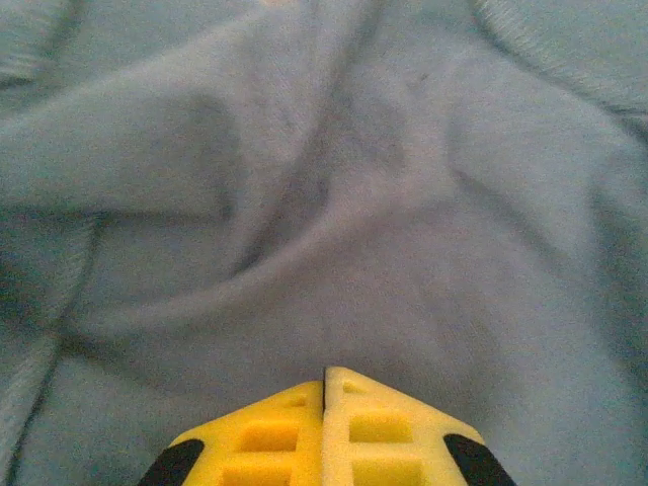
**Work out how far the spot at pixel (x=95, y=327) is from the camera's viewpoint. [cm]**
10.0 centimetres

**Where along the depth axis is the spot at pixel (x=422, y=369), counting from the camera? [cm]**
10.2 centimetres

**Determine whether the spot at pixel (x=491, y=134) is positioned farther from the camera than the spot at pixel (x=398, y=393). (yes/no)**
Yes

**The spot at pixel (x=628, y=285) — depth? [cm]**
10.8 centimetres

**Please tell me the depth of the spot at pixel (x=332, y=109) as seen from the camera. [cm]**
11.2 centimetres

